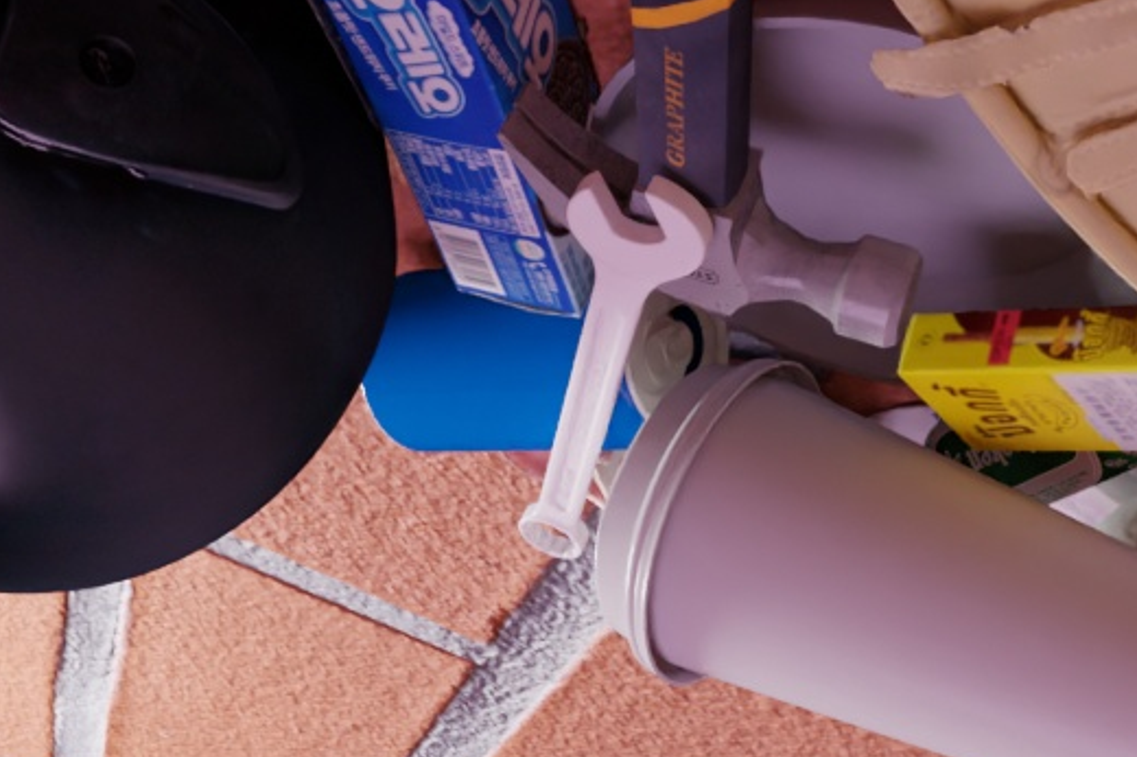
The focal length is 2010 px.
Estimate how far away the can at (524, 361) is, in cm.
82.7
